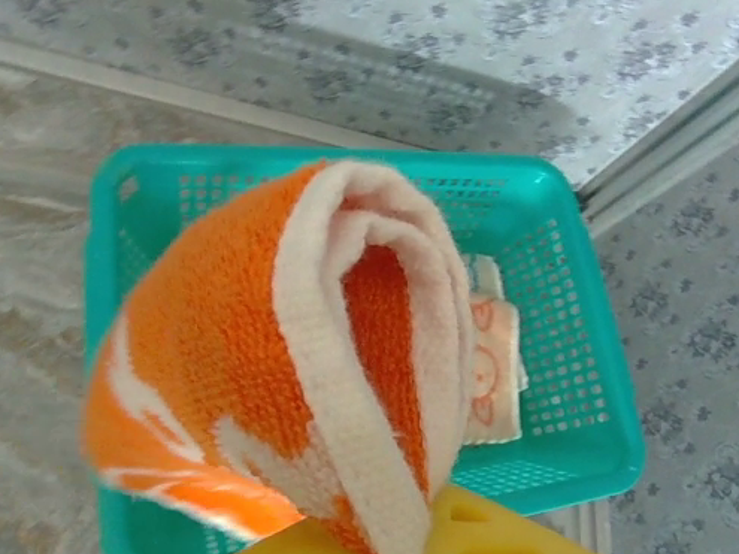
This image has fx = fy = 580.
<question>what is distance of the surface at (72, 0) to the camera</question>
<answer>It's roughly 46.4 centimetres from the lens.</answer>
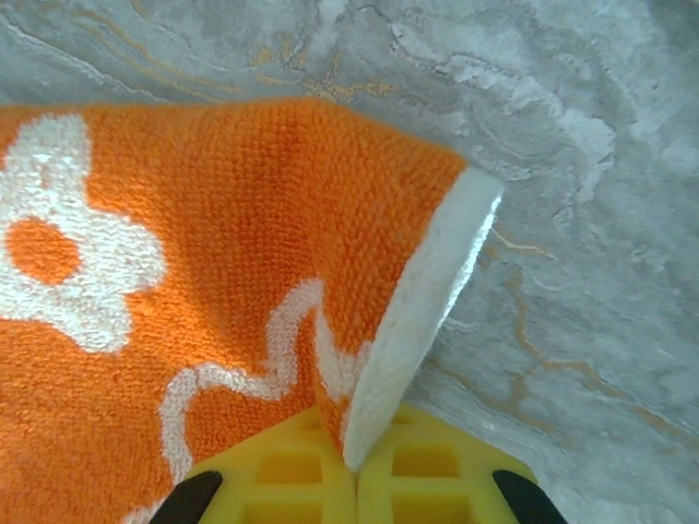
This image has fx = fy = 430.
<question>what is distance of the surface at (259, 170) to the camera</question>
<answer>It's roughly 8.2 centimetres from the lens.</answer>
